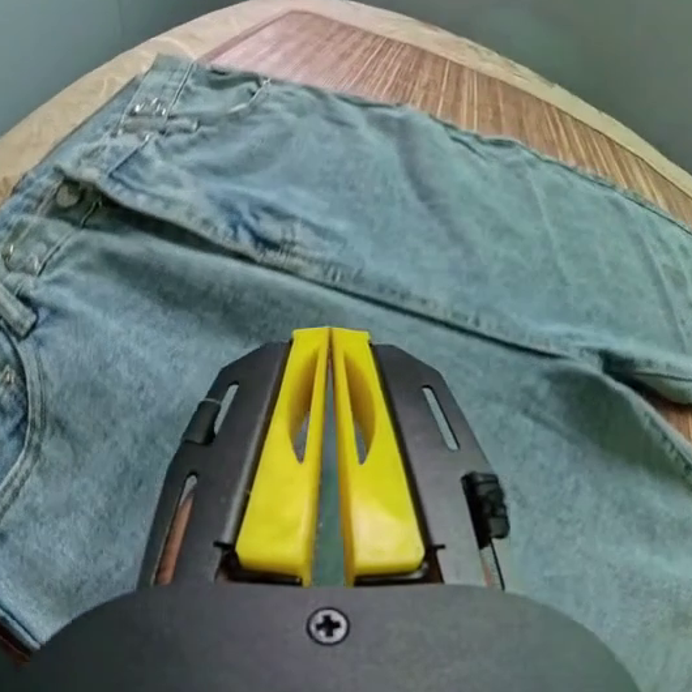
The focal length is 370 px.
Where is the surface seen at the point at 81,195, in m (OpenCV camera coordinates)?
(-0.193, -0.111, 0.214)

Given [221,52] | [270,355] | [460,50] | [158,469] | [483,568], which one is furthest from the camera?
[460,50]

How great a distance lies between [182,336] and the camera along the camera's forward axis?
7.79 inches

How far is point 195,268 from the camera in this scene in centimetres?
21.0

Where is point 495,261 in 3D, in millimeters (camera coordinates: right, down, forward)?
(122, -68, 283)

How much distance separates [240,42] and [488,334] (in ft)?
1.64

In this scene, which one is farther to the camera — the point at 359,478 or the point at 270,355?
the point at 270,355

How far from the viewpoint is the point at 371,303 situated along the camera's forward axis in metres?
0.23

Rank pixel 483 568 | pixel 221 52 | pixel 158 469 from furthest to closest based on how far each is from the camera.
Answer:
1. pixel 221 52
2. pixel 158 469
3. pixel 483 568

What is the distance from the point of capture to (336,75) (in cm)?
40.5

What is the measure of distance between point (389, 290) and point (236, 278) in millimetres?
99

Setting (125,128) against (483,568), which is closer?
(483,568)

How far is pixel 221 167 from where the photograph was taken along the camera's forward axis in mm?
268

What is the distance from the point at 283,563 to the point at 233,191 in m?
0.26

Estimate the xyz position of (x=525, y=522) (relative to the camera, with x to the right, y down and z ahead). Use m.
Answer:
(0.107, 0.104, 0.190)

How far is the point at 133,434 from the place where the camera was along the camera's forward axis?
170 millimetres

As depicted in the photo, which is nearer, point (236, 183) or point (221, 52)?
point (236, 183)

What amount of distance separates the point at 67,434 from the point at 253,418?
15.0 cm

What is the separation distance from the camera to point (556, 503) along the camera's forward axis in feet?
0.65

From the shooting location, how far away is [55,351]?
17.1cm

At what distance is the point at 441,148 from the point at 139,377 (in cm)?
35.1

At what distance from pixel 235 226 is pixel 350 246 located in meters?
0.08

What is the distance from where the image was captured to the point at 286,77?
0.37m
